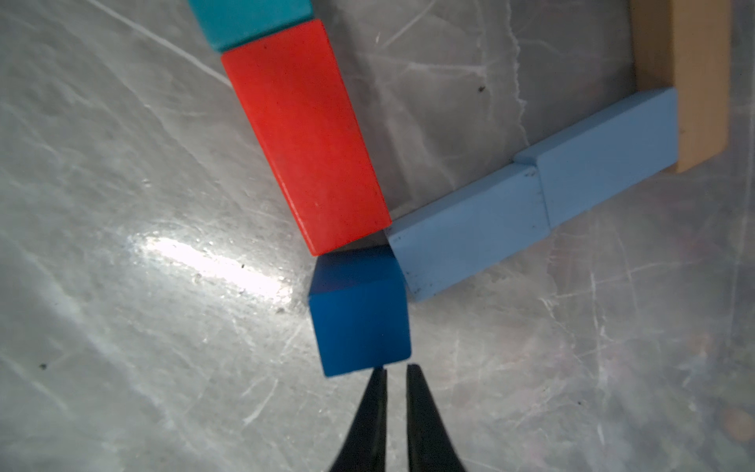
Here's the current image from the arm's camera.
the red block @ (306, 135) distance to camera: 7.9 centimetres
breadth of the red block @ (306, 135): 2.9 centimetres
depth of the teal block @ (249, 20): 7.0 centimetres
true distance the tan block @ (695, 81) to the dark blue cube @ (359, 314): 14.8 centimetres
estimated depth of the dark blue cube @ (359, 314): 8.2 centimetres
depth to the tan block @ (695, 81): 10.0 centimetres
